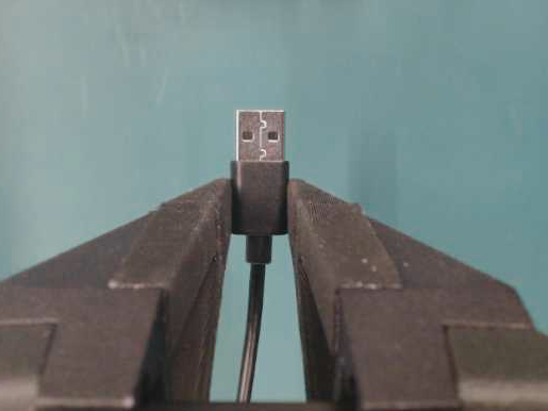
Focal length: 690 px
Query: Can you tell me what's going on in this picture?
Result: Two dark gripper fingers hold a USB plug with a dark cable in front of a teal surface.
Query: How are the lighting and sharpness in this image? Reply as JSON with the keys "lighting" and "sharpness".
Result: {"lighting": "even, no harsh shadows", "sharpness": "slightly soft and grainy"}
Query: How far back from the lens is the connector at 261,193?
Result: 0.164 m
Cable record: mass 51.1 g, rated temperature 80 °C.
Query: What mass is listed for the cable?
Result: 51.1 g
Query: What's the distance between the connector at 261,193 and the spot at pixel 321,36?
Result: 0.063 m
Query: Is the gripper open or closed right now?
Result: Closed on a USB plug
